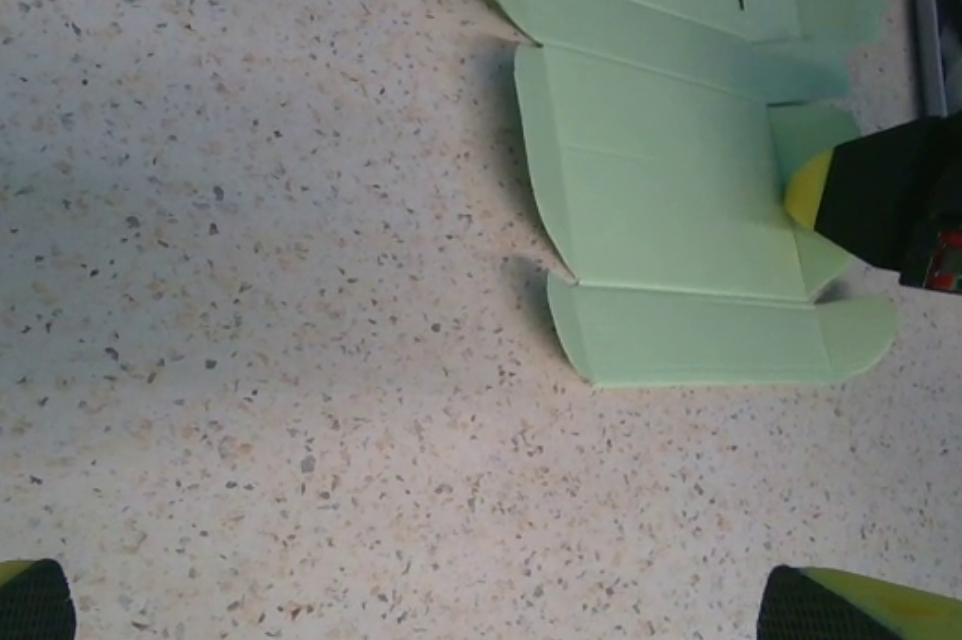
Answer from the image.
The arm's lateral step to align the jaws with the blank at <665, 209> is 10 centimeters to the right.
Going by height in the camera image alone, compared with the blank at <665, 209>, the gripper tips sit lower.
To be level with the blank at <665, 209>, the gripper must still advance 23 centimeters.
